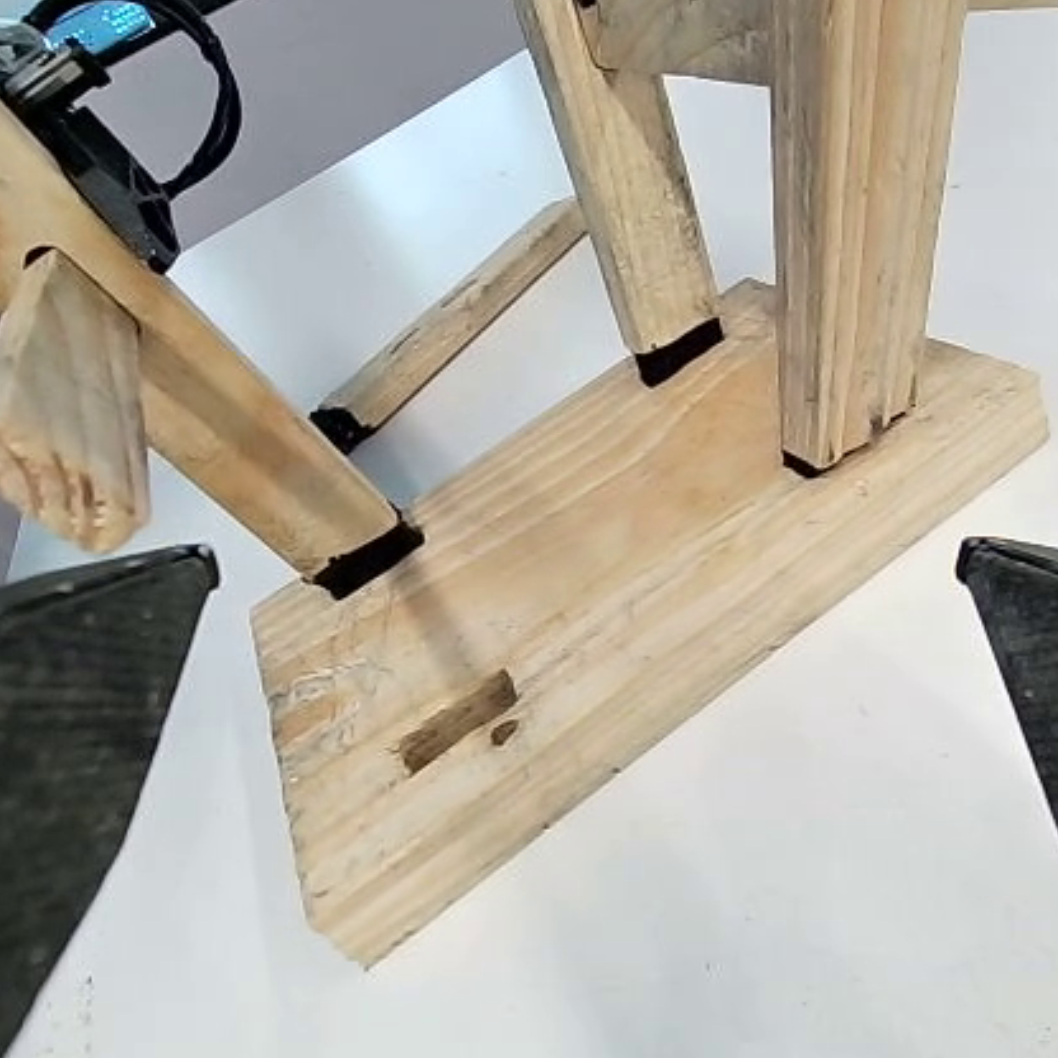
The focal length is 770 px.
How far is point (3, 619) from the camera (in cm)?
6.4
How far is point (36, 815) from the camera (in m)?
0.066
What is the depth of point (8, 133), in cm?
17.4
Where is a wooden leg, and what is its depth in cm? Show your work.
Pixel: (616, 130)
Edges: (560, 138), (667, 105)
Span in the image = √((667 - 560)² + (138 - 105)²) = 112 px
True span ≈ 3.5 cm
Depth = focal length · true span / span in the image = 770 · 3.5 / 112 = 24.1 cm
